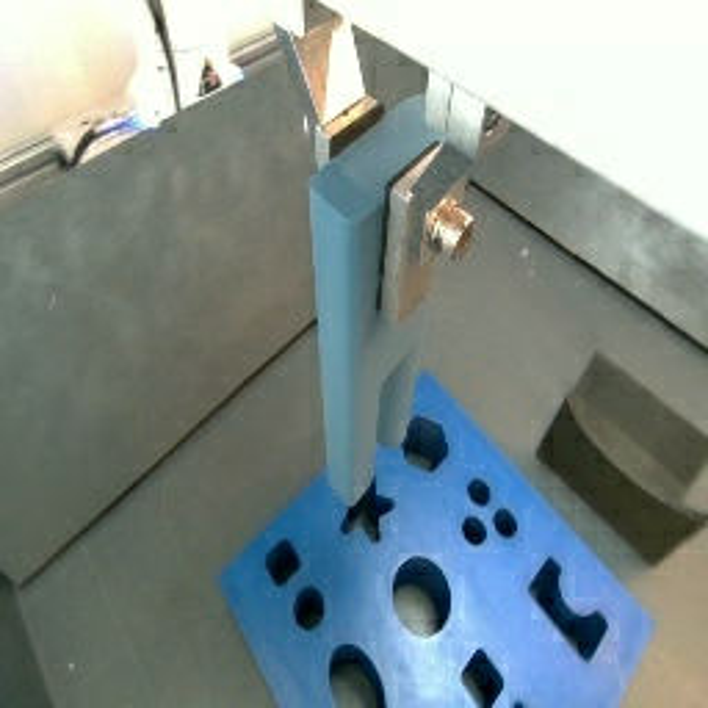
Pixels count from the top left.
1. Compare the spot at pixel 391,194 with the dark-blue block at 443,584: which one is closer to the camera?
the spot at pixel 391,194
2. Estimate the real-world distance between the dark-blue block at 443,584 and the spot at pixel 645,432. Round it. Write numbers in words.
twenty-five centimetres
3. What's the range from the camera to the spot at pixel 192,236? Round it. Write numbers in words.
forty-three centimetres
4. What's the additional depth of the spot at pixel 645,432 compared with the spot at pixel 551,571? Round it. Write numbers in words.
eight centimetres
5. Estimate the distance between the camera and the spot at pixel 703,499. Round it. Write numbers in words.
forty centimetres
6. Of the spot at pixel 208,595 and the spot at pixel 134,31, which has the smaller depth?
the spot at pixel 208,595
